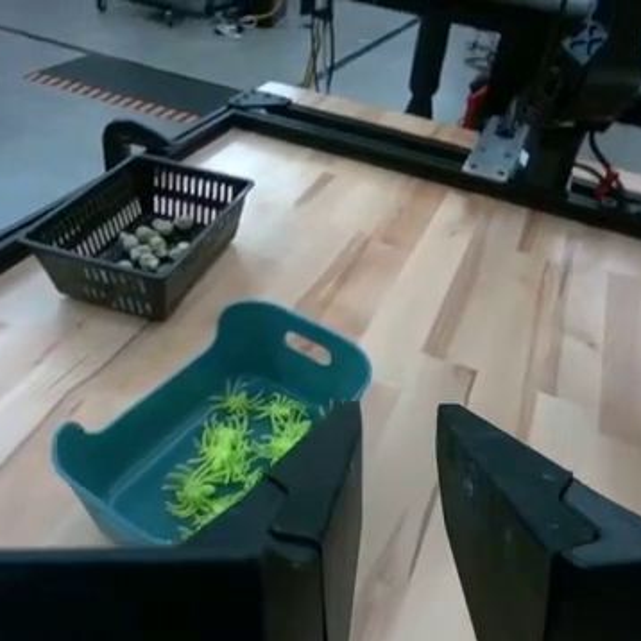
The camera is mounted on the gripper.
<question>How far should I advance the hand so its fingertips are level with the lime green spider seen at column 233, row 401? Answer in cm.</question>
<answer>around 22.4 centimeters</answer>
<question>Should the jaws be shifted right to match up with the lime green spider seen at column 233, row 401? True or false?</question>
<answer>false</answer>
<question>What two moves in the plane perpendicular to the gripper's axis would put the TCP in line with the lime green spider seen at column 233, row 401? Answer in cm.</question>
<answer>left 8.2 centimeters, then down 11.0 centimeters</answer>
